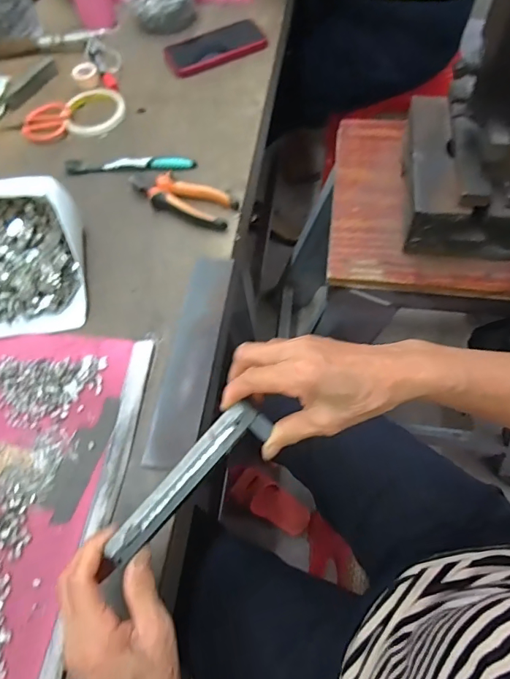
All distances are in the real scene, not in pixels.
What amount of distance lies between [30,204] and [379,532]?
57.8cm

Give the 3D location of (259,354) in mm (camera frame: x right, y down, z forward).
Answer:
(3, 11, 334)

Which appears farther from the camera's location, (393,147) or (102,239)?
(393,147)

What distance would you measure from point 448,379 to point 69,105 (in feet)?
2.255

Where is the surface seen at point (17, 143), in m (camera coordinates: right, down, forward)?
(-0.355, -0.294, 0.661)

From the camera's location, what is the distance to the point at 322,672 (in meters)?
0.468

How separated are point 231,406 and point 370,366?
0.113 m

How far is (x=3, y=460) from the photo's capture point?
0.448 metres

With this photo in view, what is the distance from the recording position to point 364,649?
424 millimetres

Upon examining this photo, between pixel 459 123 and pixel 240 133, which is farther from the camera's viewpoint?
pixel 240 133

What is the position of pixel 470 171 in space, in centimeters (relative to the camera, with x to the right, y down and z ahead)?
(24.9, -19.4, 49.9)

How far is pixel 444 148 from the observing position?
536 millimetres

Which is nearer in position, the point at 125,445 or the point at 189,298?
the point at 125,445

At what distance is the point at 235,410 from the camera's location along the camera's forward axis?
0.354 m

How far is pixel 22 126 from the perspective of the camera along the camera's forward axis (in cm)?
67.0

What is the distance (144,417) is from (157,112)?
1.585 ft

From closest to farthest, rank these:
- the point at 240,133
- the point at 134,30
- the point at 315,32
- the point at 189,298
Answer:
the point at 189,298, the point at 240,133, the point at 134,30, the point at 315,32

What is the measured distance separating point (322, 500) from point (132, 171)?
50.3cm

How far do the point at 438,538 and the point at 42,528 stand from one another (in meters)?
0.410

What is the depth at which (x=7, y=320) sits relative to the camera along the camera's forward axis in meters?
0.516

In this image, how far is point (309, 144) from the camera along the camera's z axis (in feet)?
4.539

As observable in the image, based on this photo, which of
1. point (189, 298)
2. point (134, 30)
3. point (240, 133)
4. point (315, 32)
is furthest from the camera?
point (315, 32)

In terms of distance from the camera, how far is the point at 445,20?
0.863m
